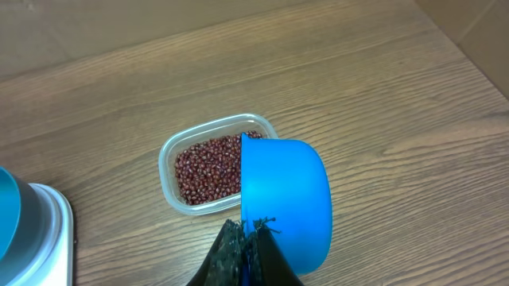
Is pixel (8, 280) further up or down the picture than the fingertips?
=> down
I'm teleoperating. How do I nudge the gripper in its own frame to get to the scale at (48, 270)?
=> left: 0.261m, down: 0.215m, forward: 0.155m
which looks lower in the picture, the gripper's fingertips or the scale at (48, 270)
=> the scale at (48, 270)
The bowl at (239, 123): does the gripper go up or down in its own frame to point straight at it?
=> down
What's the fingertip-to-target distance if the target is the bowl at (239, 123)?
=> 0.281m
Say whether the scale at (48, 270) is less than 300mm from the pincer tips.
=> no
